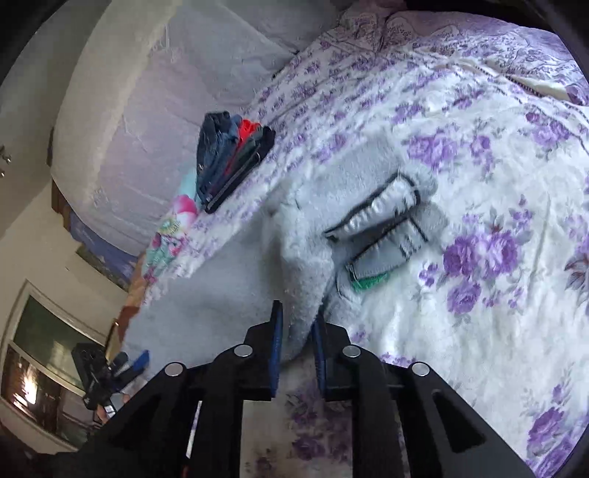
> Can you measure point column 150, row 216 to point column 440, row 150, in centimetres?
They're about 132.5 centimetres apart.
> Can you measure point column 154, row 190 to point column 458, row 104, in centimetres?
They're about 121.1 centimetres apart.
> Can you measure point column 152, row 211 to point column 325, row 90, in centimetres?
They're about 106.3 centimetres apart.
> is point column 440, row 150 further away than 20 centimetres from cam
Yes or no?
no
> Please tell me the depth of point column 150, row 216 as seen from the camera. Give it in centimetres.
Maybe 107.6 centimetres.
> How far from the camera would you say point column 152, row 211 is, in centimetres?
The depth is 105.5 centimetres.
